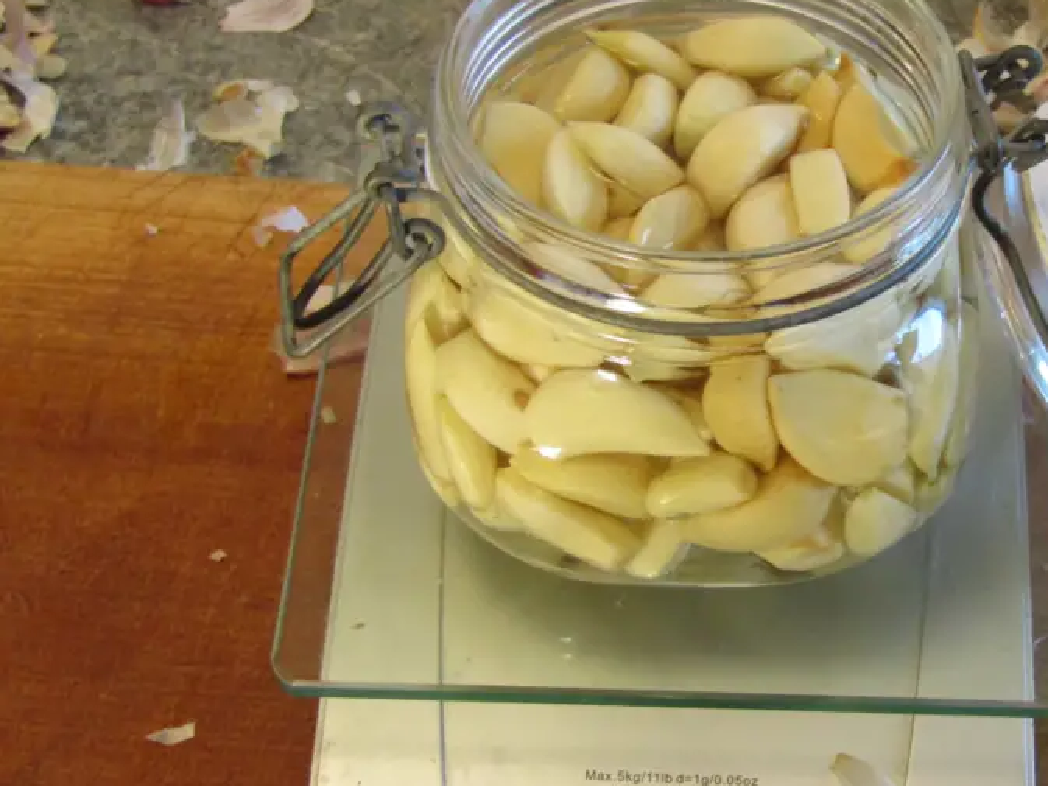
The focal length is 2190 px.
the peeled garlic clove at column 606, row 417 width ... 0.014 meters.
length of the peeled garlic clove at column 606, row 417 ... 0.030 meters.
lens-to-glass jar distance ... 0.389 meters.
